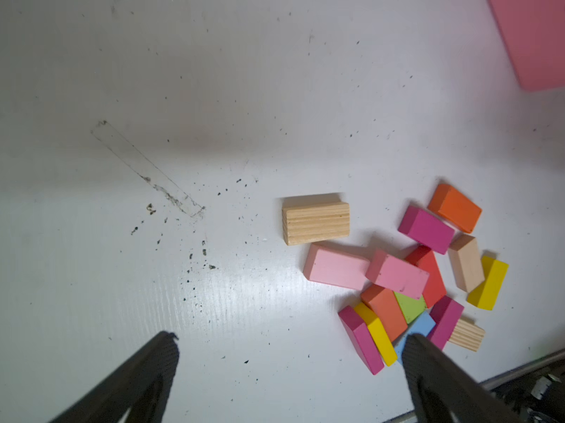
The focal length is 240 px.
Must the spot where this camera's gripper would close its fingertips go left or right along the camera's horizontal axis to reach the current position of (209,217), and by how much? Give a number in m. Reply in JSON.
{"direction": "left", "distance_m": 0.061}

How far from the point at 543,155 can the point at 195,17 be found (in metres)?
0.420

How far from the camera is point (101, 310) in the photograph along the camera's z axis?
181 millimetres

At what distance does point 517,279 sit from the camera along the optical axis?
0.316 meters

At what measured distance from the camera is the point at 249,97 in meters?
0.184

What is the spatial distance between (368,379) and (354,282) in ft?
0.421

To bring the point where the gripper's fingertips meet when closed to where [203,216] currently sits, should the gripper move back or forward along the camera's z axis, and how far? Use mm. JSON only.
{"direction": "forward", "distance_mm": 94}

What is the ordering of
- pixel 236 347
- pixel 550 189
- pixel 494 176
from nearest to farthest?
pixel 236 347 < pixel 494 176 < pixel 550 189

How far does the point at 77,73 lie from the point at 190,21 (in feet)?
0.259

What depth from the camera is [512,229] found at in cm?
29.6

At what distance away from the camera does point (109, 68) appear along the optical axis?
0.159m

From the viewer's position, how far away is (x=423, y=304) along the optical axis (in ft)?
0.831

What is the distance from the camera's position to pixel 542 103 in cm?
27.5

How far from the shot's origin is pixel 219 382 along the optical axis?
0.711ft

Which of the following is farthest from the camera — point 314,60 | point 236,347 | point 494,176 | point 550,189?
point 550,189

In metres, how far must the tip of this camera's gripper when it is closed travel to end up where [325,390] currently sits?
0.208

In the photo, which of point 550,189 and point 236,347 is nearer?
point 236,347

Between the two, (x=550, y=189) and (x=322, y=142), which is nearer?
(x=322, y=142)

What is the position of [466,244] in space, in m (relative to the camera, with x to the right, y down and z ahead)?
(0.208, 0.034, 0.258)

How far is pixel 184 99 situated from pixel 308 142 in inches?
3.93

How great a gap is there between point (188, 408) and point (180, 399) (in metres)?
0.012

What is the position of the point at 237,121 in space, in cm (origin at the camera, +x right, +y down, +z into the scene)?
(-3.5, -6.6, 18.4)

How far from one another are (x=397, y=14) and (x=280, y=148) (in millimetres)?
157

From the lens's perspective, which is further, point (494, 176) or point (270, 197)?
point (494, 176)

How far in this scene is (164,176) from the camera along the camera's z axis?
178 mm

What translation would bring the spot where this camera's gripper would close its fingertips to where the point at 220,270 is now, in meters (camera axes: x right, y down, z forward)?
(-0.056, -0.003, 0.105)

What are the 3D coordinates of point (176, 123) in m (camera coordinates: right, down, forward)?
(-0.076, -0.060, 0.174)
